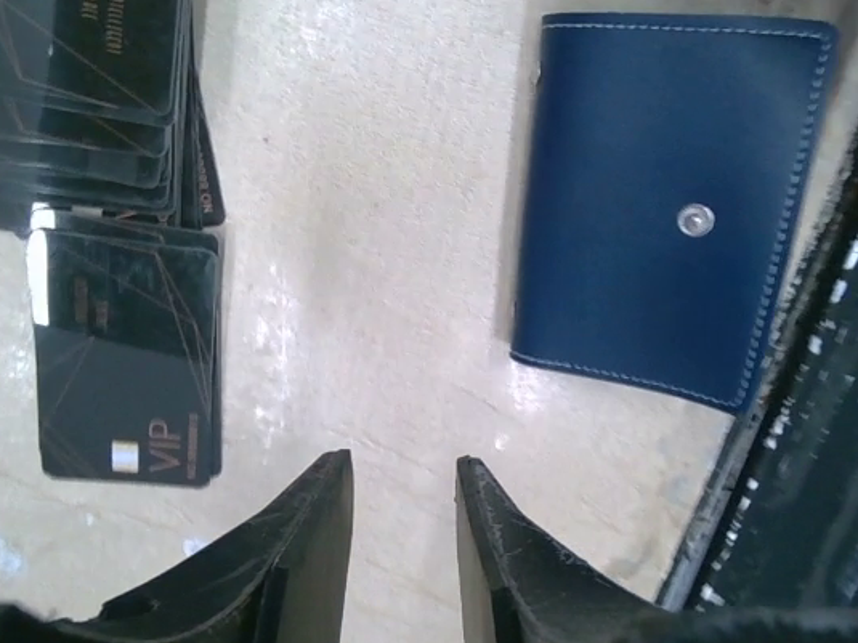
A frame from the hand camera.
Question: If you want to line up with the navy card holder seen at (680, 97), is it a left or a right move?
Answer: right

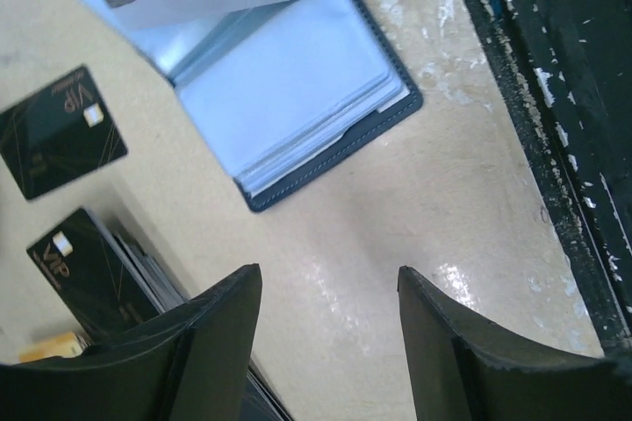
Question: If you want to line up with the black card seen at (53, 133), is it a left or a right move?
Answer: left

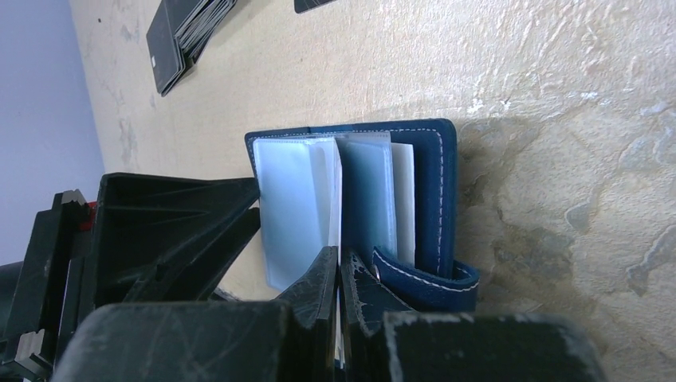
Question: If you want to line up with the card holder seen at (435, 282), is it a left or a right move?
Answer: right

